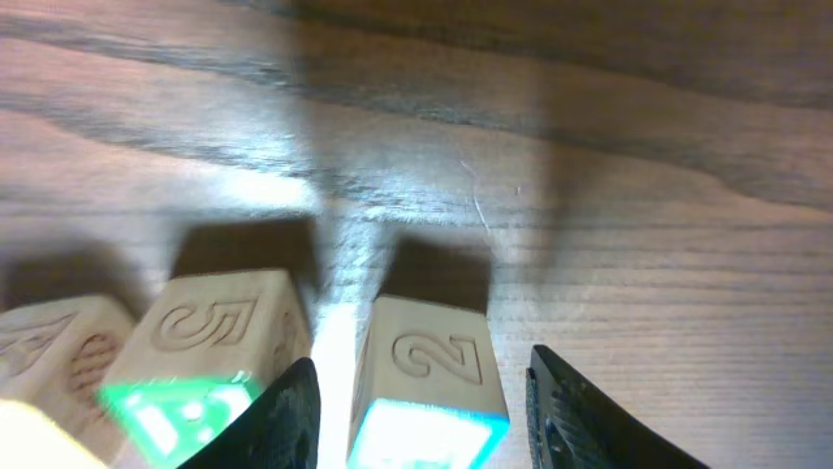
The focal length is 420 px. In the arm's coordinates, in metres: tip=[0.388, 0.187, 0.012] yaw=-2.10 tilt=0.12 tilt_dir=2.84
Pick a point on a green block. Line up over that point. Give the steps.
Green block: at (172, 414)
Spot straight below the gripper: (411, 388)
Gap right in the image ≈ -0.044 m
Gap up in the image ≈ 0.009 m, ignoring height (the point only appears below the landing spot because of the viewpoint)
Image right, in the arm's axes = (cos(yaw), sin(yaw)) = (cos(-2.10), sin(-2.10)) = (-0.505, -0.863)
Image up, in the arm's axes = (-sin(yaw), cos(yaw)) = (0.863, -0.505)
Move = gap right × image right + gap up × image up = -0.044 × (-0.505, -0.863) + 0.009 × (0.863, -0.505) = (0.030, 0.033) m
New position = tip + move = (0.388, 0.187) + (0.030, 0.033) = (0.418, 0.220) m
Length of the move = √(0.030² + 0.033²) = 0.045 m
Lined up before the move (within 0.02 m)? 0.045 ≥ 0.02, so no
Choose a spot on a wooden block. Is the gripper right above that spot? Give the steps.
Wooden block: at (430, 418)
Spot straight below the gripper: (411, 388)
Gap right in the image ≈ 0.004 m
Gap up in the image ≈ 0.005 m, ignoring height (the point only appears below the landing spot because of the viewpoint)
Image right, in the arm's axes = (cos(yaw), sin(yaw)) = (cos(-2.10), sin(-2.10)) = (-0.505, -0.863)
Image up, in the arm's axes = (-sin(yaw), cos(yaw)) = (0.863, -0.505)
Move = gap right × image right + gap up × image up = 0.004 × (-0.505, -0.863) + 0.005 × (0.863, -0.505) = (0.002, -0.006) m
New position = tip + move = (0.388, 0.187) + (0.002, -0.006) = (0.390, 0.181) m
Length of the move = √(0.002² + (-0.006)²) = 0.006 m
Lined up (within 0.02 m)? 0.006 < 0.02, so yes
